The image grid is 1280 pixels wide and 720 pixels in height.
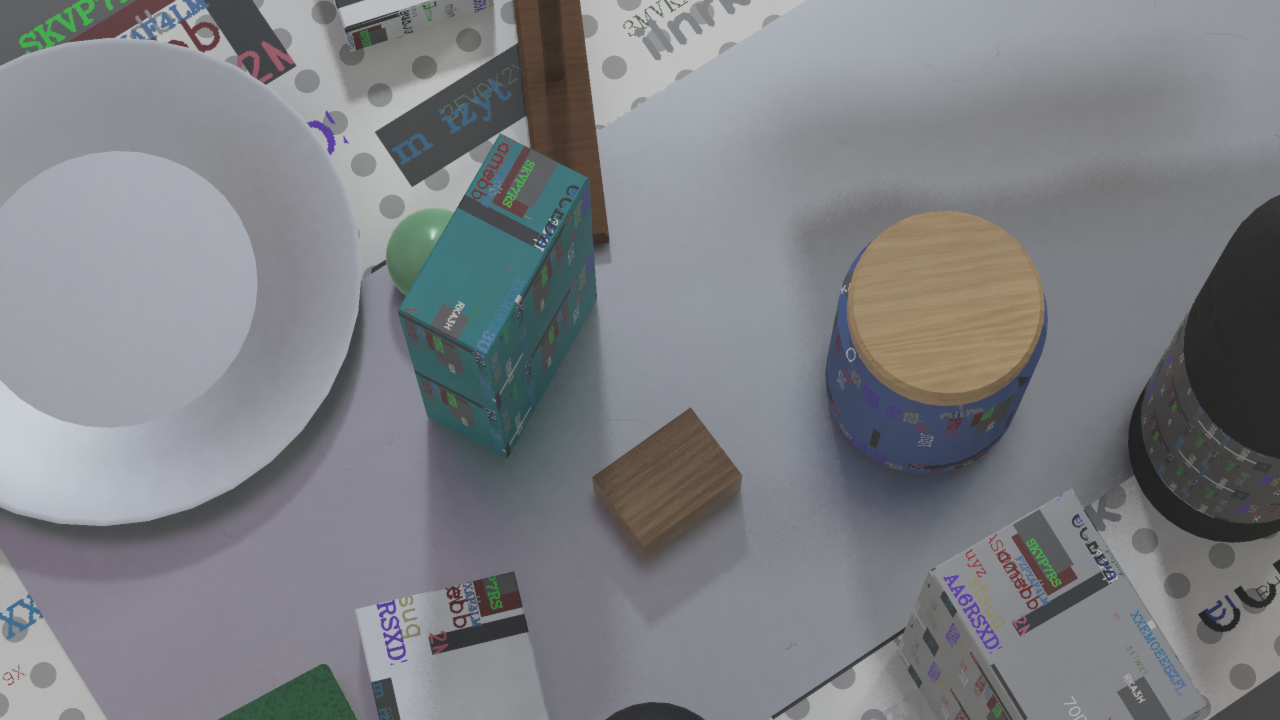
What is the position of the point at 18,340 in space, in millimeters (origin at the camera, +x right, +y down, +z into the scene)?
(-275, -9, 1429)

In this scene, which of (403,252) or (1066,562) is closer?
(1066,562)

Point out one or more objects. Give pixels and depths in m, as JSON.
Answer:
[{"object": "block", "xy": [667, 483], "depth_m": 1.384}, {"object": "plate", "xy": [159, 279], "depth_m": 1.436}]

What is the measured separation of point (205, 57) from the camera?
4.740 feet

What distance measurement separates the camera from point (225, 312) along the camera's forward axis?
4.697ft

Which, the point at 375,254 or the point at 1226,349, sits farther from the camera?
the point at 375,254

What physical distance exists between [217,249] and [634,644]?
0.843 ft

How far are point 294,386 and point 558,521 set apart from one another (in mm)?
129

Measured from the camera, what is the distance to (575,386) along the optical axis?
56.14 inches

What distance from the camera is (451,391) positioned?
4.412 feet

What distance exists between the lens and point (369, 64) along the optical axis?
4.811 feet

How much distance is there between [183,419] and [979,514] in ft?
1.152

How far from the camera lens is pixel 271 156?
144.0cm

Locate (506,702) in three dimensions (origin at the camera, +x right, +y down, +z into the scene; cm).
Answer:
(-5.6, 14.4, 136.2)

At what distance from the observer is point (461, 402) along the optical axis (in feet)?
4.446

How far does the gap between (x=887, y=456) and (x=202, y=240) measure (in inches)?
12.59

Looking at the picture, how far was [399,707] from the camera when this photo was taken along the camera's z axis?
1361 mm

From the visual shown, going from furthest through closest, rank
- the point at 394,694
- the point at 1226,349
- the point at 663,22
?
the point at 663,22
the point at 394,694
the point at 1226,349
